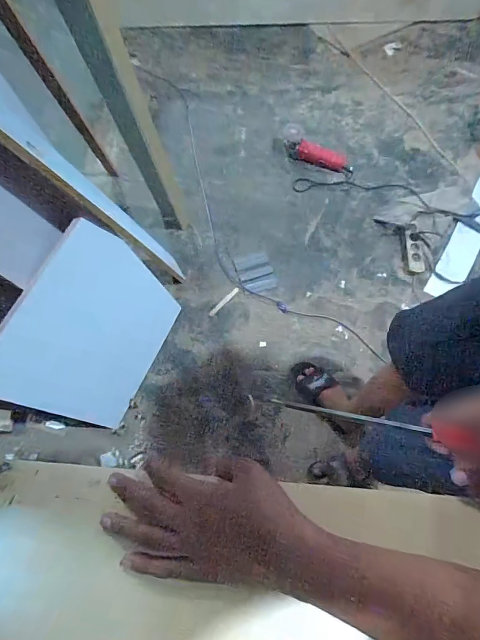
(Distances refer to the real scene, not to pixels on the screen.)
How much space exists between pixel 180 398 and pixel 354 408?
54.5cm

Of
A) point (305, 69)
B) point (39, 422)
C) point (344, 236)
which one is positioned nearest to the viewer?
point (39, 422)

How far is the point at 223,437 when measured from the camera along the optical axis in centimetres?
109.3

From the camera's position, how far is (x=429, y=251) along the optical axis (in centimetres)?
127.0

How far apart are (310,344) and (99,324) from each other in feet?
2.190

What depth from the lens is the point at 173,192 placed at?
1.317 meters

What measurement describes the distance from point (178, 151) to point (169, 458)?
113.3cm

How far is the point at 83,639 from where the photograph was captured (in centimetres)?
27.7

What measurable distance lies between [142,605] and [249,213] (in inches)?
48.68

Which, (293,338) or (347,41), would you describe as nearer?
(293,338)

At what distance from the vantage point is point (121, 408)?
1.086 m

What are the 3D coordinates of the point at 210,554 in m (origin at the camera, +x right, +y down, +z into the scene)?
(-0.026, 0.201, 0.305)

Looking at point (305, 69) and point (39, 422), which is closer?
point (39, 422)

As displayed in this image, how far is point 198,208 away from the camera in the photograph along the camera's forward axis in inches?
52.70

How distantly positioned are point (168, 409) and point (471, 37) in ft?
6.703

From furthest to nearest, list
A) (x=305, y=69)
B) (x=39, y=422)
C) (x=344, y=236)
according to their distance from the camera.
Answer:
1. (x=305, y=69)
2. (x=344, y=236)
3. (x=39, y=422)

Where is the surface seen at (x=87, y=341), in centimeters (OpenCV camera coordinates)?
(-45.8, 6.5, 106.7)

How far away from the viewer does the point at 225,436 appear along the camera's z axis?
1094 millimetres

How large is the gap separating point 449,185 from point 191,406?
1.255 metres

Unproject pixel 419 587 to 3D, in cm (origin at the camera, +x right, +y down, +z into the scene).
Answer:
(14.7, 21.8, 29.0)

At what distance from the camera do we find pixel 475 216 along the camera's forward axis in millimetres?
1304

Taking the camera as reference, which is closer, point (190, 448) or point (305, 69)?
point (190, 448)

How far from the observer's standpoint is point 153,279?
1.139 metres
